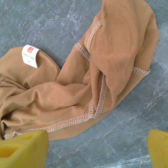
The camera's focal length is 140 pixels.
please estimate depth for the sleeve @ <124, 51>
A) 13.4cm
B) 26.8cm
A
Can you measure the sleeve @ <124, 51> to the label @ <30, 55>?
A) 21.1cm
B) 14.0cm
C) 31.9cm
D) 9.3cm
B
Farther one, the spot at <167, 109> or the label @ <30, 55>?
A) the spot at <167, 109>
B) the label @ <30, 55>
B
Camera distance of the spot at <17, 129>?
A) 10.1cm
B) 19.5cm
B
What distance separates the spot at <28, 91> from the camera?
A) 12.9cm
B) 18.8cm
B
What's the distance from my viewpoint to the spot at <79, 6>?
A) 38.0cm
B) 19.1cm
C) 149.5cm
D) 75.3cm
B
